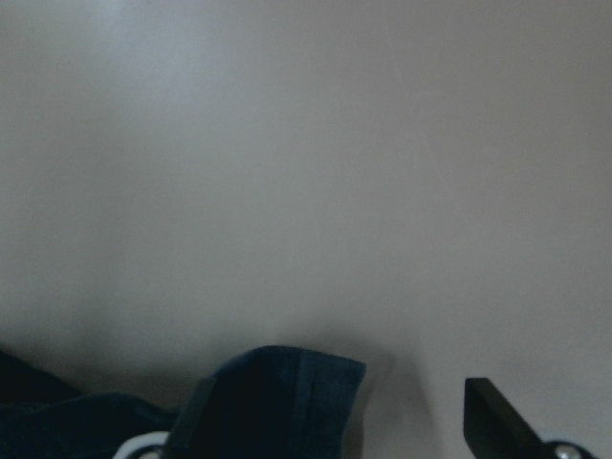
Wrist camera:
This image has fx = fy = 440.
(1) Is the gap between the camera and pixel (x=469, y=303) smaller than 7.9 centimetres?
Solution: no
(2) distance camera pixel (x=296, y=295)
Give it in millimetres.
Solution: roughly 199 millimetres
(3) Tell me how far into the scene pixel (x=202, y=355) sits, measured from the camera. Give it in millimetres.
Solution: roughly 201 millimetres
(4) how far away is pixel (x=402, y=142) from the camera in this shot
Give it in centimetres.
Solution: roughly 21.4 centimetres
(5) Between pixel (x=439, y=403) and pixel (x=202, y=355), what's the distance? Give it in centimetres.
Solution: roughly 10.4 centimetres
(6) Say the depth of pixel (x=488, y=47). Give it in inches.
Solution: roughly 8.9 inches
